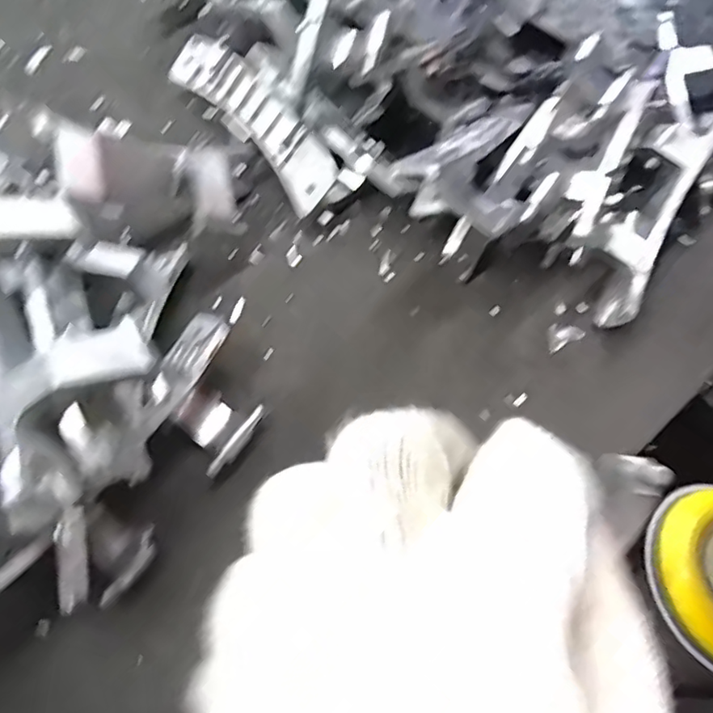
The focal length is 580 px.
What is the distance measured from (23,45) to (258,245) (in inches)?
9.66

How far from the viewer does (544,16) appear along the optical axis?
332 mm

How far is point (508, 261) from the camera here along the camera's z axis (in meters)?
0.354

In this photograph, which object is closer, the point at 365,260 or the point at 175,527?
the point at 175,527

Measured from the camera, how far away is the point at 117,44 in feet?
1.414

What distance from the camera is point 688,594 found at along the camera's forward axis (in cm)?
21.2

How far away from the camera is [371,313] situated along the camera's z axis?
0.337m

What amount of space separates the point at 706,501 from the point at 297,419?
0.619 feet

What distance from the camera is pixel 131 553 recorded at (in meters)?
0.270

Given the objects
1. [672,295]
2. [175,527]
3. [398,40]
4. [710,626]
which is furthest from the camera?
[672,295]

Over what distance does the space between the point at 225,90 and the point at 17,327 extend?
8.77 inches

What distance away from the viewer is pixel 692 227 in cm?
36.6

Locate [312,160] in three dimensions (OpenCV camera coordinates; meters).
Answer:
(-0.026, -0.117, 0.348)

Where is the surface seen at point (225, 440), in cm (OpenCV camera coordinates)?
(-6.6, 4.2, 29.3)

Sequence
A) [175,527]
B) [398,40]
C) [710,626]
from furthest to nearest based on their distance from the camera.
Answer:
[398,40] > [175,527] > [710,626]

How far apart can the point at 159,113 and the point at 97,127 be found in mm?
42

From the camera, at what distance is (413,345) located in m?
0.331

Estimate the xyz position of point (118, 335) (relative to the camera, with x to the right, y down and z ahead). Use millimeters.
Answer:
(-93, -8, 227)

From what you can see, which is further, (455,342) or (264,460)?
(455,342)

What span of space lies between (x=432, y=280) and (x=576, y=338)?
0.292ft

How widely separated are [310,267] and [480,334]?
0.354ft

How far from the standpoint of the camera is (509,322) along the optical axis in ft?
1.110

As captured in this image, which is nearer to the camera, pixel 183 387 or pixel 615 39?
pixel 183 387
